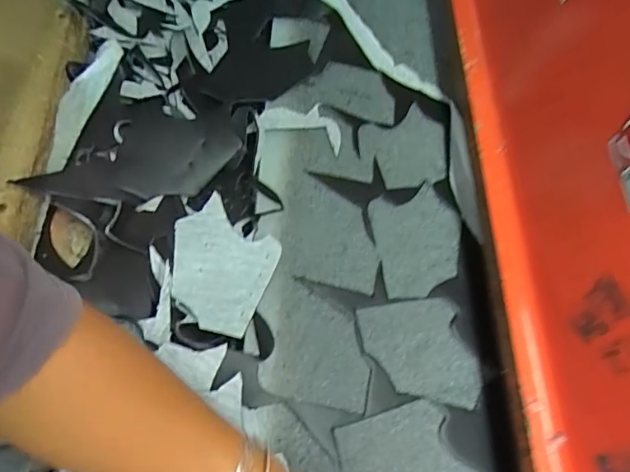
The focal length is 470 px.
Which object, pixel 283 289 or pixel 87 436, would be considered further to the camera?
pixel 283 289

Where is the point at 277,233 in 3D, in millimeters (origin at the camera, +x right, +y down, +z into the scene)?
(-36, -2, 468)

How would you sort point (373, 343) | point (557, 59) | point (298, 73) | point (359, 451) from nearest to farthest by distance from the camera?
point (359, 451) < point (373, 343) < point (298, 73) < point (557, 59)

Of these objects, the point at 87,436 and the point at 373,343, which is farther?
the point at 373,343

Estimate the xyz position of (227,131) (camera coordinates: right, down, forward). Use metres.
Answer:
(-0.090, -0.109, 0.502)

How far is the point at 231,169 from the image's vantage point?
516 mm

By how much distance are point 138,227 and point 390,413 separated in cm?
29.0

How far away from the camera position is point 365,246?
481mm

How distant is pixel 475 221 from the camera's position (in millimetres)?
503

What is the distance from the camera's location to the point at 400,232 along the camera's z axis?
500 mm

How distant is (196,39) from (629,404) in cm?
53.9

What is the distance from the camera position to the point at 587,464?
0.328 metres

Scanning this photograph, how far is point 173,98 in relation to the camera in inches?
19.98

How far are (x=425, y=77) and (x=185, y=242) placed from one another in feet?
1.230

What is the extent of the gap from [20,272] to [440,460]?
35.2 cm

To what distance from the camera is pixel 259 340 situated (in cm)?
41.5

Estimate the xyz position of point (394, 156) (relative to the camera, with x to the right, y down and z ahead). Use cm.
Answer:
(9.3, -9.1, 54.5)

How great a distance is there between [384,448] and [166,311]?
0.218 metres

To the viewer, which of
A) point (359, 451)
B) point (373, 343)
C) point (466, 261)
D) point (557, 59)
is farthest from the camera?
point (557, 59)

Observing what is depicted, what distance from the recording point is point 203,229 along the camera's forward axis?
0.462 meters

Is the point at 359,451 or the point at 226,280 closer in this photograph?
the point at 359,451

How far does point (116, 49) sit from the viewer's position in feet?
1.601

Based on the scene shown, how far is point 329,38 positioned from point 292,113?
5.13 inches
